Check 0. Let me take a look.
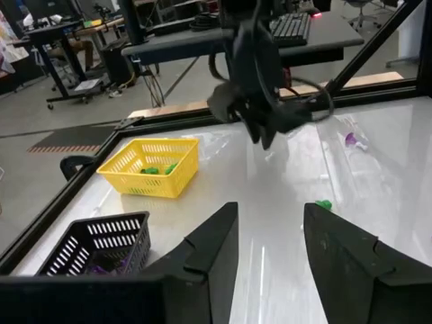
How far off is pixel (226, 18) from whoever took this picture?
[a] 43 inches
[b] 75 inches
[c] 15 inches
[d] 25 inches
[c]
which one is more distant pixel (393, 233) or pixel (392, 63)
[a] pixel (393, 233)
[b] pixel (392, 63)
[b]
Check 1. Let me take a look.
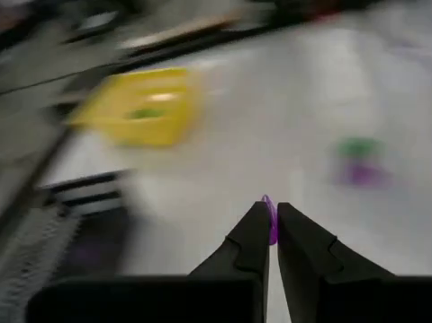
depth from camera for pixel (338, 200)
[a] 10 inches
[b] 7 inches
[a]
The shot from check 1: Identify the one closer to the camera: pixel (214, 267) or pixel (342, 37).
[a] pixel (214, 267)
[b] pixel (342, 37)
[a]
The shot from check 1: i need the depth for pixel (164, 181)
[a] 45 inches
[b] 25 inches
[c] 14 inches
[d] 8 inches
[c]
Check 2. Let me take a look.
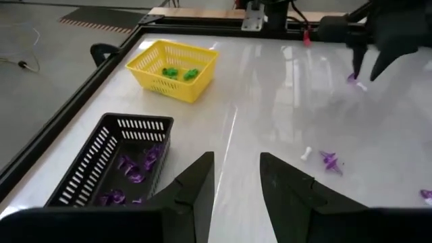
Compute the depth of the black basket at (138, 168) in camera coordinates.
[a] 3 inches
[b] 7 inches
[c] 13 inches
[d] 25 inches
[c]
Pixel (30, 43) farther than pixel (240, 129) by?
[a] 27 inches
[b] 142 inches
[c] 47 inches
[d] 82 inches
[d]
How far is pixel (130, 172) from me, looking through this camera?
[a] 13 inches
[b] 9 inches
[a]
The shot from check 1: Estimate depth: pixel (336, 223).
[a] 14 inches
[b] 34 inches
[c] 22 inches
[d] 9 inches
[d]
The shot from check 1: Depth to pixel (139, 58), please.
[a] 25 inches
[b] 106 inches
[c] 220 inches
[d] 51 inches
[a]
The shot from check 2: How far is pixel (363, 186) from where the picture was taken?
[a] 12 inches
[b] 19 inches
[a]
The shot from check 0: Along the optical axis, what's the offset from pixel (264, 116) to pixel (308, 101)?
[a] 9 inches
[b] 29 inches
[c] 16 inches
[a]
